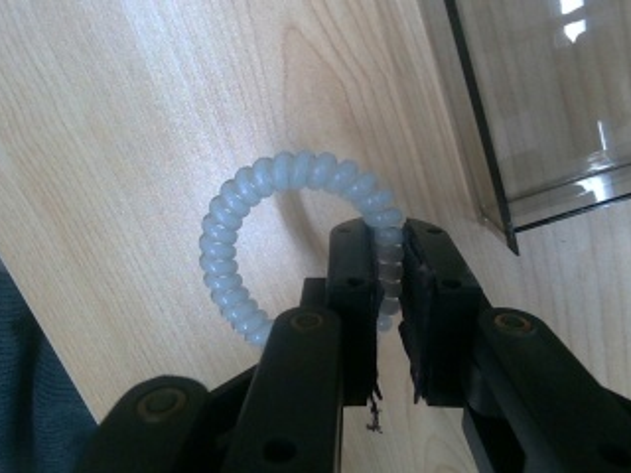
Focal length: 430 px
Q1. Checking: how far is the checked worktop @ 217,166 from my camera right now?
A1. I can't see the checked worktop here.

Q2. Compute the depth of the spot at pixel 154,28 in camera coordinates.
A2. It's about 13.6 centimetres away.

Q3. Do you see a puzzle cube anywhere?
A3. no

Q4. So how far away from us is the wooden worktop @ 123,127 in this picture?
A4. Looks like 14.5 centimetres.

Q5. Looking at this photo, what's the depth of the spot at pixel 52,280?
A5. 16.2 centimetres or so.

